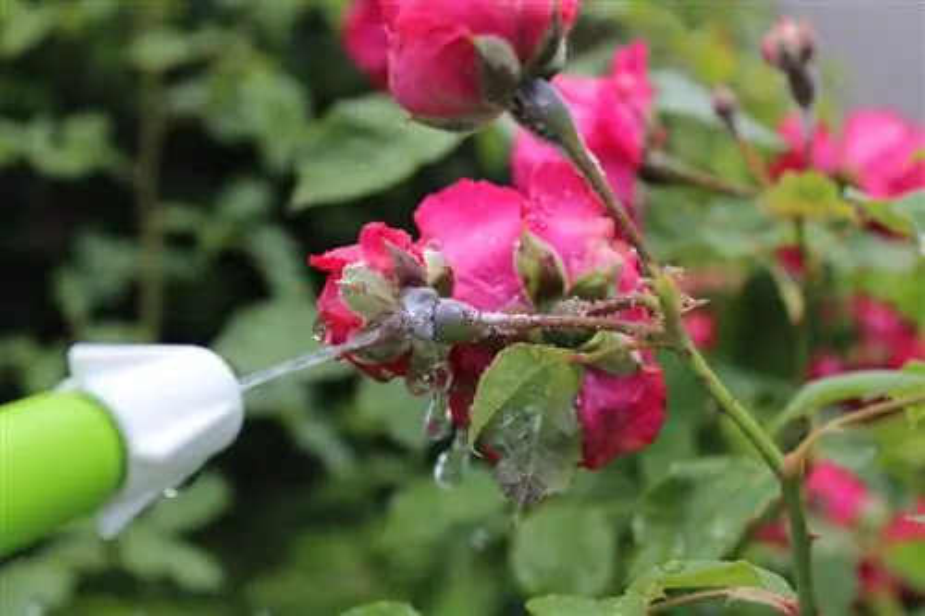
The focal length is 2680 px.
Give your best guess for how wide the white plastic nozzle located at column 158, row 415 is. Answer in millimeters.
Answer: Around 29 millimeters, I'd say.
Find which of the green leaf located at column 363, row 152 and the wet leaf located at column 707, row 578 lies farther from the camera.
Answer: The green leaf is further.
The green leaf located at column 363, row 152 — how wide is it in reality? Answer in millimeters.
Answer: 23 millimeters or so.
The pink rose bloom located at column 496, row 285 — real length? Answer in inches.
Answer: Estimated 2.2 inches.
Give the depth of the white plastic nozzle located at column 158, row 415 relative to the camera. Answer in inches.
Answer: About 16.6 inches.
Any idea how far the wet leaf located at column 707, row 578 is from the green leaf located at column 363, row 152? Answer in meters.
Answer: Straight line: 0.213 meters.
